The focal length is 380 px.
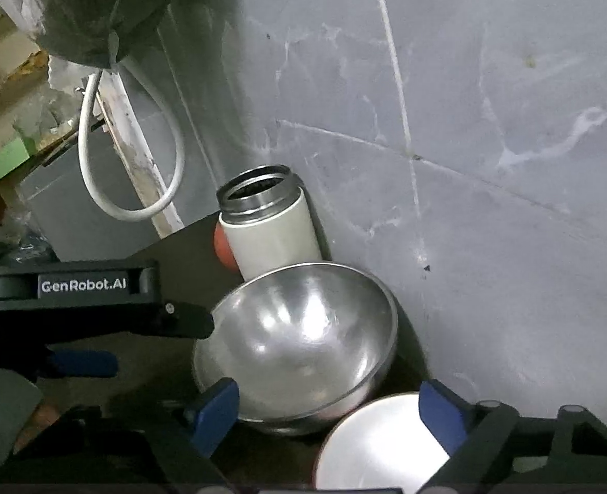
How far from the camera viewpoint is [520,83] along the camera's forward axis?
0.283ft

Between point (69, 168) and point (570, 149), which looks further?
point (69, 168)

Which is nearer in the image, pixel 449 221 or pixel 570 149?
pixel 570 149

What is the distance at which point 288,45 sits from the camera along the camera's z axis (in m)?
0.199

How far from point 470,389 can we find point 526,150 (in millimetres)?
137

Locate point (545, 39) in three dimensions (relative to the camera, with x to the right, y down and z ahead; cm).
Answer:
(5.8, -5.4, 7.2)

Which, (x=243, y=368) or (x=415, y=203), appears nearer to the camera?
(x=415, y=203)

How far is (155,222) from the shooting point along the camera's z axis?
0.786 metres

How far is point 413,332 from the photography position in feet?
0.720

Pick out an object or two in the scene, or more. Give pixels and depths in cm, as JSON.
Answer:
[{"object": "shiny round steel bowl", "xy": [302, 342], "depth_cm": 24.1}, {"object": "white ceramic bowl", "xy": [375, 446], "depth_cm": 16.1}]

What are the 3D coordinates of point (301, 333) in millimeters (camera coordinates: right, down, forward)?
(-1, 56, 245)

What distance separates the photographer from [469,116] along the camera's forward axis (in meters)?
0.111

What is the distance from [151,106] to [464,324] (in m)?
0.660

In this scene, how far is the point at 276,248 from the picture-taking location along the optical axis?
268 millimetres

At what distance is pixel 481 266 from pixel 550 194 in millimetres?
50

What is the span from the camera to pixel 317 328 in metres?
0.243

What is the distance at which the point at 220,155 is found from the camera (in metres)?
0.550
